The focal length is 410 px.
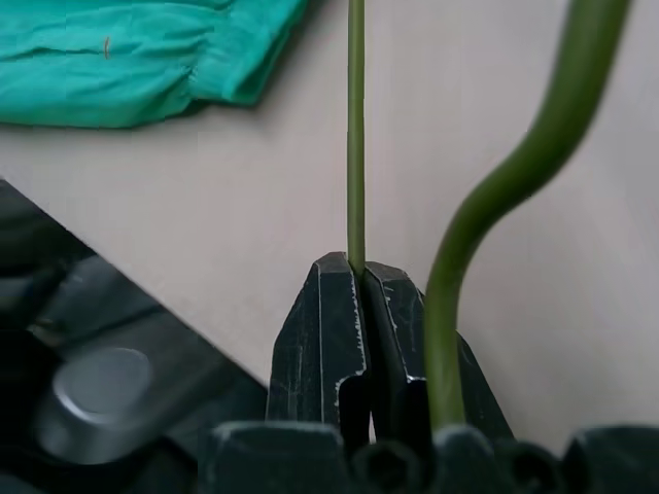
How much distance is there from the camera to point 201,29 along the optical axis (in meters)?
0.18

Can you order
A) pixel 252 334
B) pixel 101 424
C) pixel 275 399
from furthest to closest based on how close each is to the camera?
pixel 101 424 → pixel 252 334 → pixel 275 399

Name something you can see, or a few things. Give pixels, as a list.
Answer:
- thin wire (355, 155)

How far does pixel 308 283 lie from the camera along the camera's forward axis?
7.6cm

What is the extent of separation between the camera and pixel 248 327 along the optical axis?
168 millimetres

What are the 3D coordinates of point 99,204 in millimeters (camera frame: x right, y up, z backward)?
(-104, 19, -187)

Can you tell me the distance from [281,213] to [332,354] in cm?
12.1

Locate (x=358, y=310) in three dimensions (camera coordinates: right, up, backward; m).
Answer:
(0.006, -0.011, -0.067)

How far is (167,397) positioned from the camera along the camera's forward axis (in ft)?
1.00

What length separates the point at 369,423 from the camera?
60 millimetres

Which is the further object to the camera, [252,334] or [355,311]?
[252,334]

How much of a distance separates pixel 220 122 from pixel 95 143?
6.3 centimetres

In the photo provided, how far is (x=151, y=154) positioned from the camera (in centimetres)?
18.8

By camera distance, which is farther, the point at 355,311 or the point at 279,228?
the point at 279,228

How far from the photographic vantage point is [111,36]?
181 millimetres

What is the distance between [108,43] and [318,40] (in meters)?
0.10

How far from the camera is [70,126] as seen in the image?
192 millimetres

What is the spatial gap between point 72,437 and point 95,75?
0.796 feet
